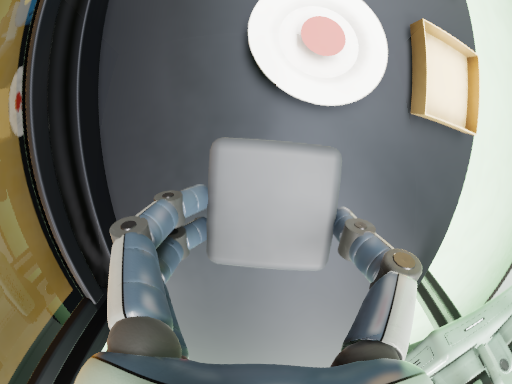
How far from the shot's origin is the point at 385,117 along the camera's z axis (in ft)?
0.76

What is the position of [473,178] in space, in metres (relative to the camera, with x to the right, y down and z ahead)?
(1.729, -0.107, 0.944)

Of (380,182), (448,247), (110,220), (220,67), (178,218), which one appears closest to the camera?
(178,218)

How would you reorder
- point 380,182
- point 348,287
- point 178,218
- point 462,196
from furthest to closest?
1. point 462,196
2. point 348,287
3. point 380,182
4. point 178,218

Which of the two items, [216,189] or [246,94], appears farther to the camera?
[246,94]

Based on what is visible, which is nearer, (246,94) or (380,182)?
(246,94)

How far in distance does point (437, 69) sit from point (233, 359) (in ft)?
2.95

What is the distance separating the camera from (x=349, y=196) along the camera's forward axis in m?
0.28

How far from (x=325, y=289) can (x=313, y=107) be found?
12.99 inches

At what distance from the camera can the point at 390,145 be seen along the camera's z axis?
247 mm

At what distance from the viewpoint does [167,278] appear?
3.49 inches

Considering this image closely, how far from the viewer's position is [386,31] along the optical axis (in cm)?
18.2

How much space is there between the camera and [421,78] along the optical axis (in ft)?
0.60

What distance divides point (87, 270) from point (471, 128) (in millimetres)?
676

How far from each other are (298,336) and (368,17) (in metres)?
0.66

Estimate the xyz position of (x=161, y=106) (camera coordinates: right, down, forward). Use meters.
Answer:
(-0.131, -0.119, 0.244)

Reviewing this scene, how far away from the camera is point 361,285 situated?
1.151ft

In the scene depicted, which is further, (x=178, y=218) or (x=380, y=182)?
(x=380, y=182)

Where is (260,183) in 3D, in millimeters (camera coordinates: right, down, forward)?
(2, -5, 112)

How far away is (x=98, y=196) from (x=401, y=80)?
0.50 metres

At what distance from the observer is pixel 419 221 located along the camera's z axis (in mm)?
290

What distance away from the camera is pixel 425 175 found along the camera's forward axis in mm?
258

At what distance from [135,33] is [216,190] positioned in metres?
0.30
